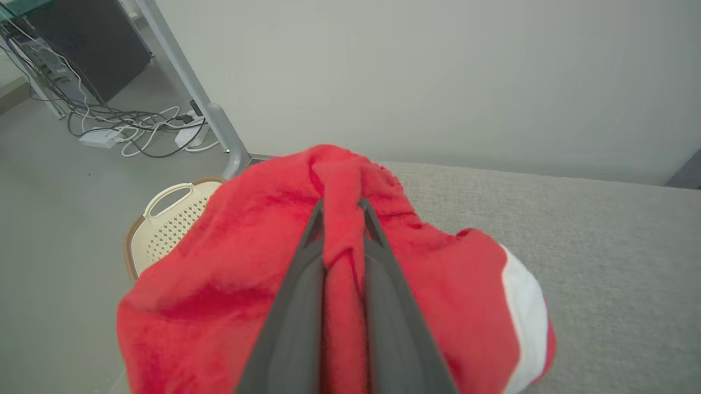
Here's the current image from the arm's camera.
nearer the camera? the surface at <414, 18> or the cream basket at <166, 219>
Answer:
The surface at <414, 18>.
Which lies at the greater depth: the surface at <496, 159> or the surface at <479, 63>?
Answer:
The surface at <496, 159>.
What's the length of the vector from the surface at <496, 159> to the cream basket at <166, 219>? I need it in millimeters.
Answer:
725 mm.
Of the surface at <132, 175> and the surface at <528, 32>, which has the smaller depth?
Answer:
The surface at <528, 32>.
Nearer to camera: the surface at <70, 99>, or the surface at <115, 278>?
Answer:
The surface at <115, 278>.
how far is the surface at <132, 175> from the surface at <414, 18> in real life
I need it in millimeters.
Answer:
1084 mm.
